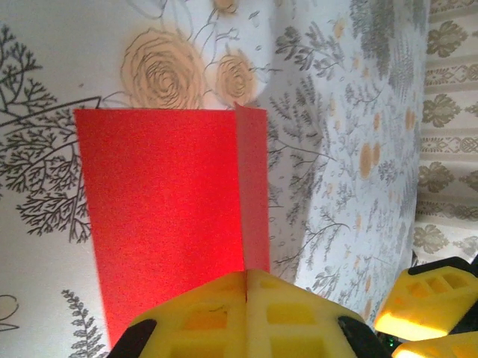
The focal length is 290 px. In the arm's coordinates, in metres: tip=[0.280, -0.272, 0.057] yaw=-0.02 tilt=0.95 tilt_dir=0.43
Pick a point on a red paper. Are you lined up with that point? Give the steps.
Red paper: pixel (173, 219)
Going straight down, the gripper lands at: (164, 257)
Offset right in the picture ≈ 0.005 m
Offset up in the picture ≈ 0.015 m
Picture right, in the arm's axes = (cos(yaw), sin(yaw)) = (cos(-0.02), sin(-0.02)) = (1.000, -0.020)
Picture up, in the arm's axes = (-sin(yaw), cos(yaw)) = (0.020, 1.000)
Move = offset right × picture right + offset up × picture up = 0.005 × (1.000, -0.020) + 0.015 × (0.020, 1.000) = (0.005, 0.015) m
Goal = tip + move = (0.280, -0.272) + (0.005, 0.015) = (0.285, -0.257) m
Distance to move = √(0.005² + 0.015²) = 0.016 m
Lined up (within 0.02 m)? 0.016 < 0.02, so yes
